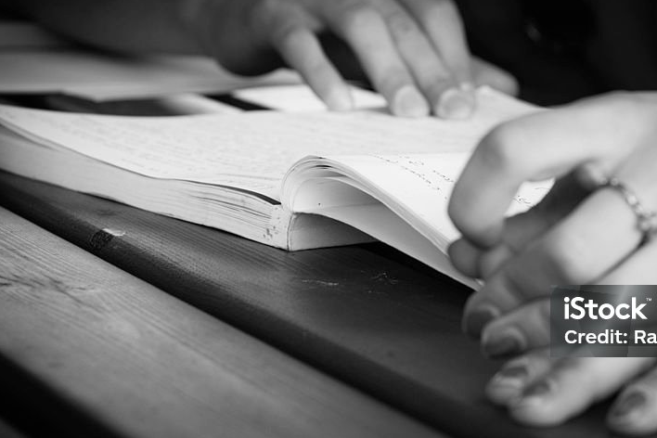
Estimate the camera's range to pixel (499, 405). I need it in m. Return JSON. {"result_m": 0.392}
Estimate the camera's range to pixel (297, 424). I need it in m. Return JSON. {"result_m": 0.378}
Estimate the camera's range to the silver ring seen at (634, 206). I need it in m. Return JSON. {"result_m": 0.401}
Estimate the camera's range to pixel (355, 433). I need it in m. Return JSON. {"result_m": 0.375}
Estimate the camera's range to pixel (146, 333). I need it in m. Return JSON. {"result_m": 0.427}
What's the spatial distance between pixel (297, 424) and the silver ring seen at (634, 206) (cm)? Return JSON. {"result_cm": 10.8}
